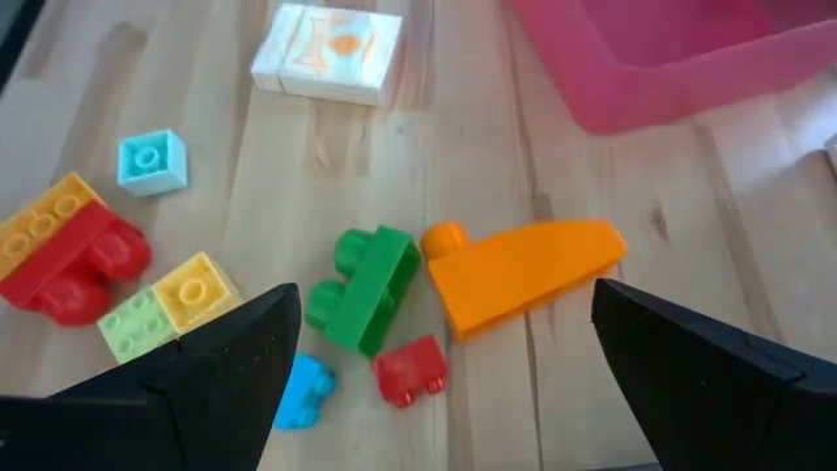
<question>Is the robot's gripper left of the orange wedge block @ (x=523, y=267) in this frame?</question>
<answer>Yes</answer>
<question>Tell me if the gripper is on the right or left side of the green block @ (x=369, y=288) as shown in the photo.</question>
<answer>Right</answer>
